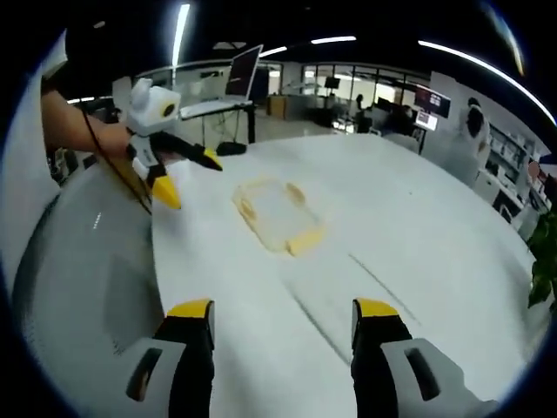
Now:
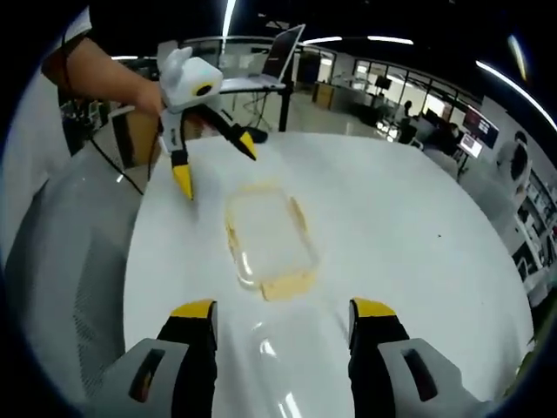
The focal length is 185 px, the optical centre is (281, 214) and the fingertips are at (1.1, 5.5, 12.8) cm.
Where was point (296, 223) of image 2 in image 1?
[296, 200]
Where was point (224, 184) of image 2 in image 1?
[224, 190]
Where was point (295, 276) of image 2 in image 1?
[309, 234]
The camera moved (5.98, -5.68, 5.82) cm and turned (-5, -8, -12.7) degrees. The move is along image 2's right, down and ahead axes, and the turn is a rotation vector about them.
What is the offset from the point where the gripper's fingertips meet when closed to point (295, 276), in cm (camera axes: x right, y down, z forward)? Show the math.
In image 1: (309, 234)
Lens distortion: small
With the camera's turn undone = (309, 234) rotated by (5, 8, 12.7) degrees = (332, 227)
Parallax in y = 227 - 276 = -49 px
Pixels from centre = 227 - 214 = 13 px
Depth = (focal length * move down - pixels from centre * move ahead) / parallax = (185 * (-5.68) - 13 * 5.82) / (-49) = (-1050.8 - 75.66) / (-49) = -1126.46 / (-49) = 23.0 cm
Right of the camera ≈ 1.9 cm
Down from the camera ≈ 8.2 cm
From the fingertips = (right, down, depth) - fingertips = (1.9, 8.2, 23.0) - (1.1, 5.5, 12.8) = (0.8, 2.7, 10.2) cm
Between the fingers? no
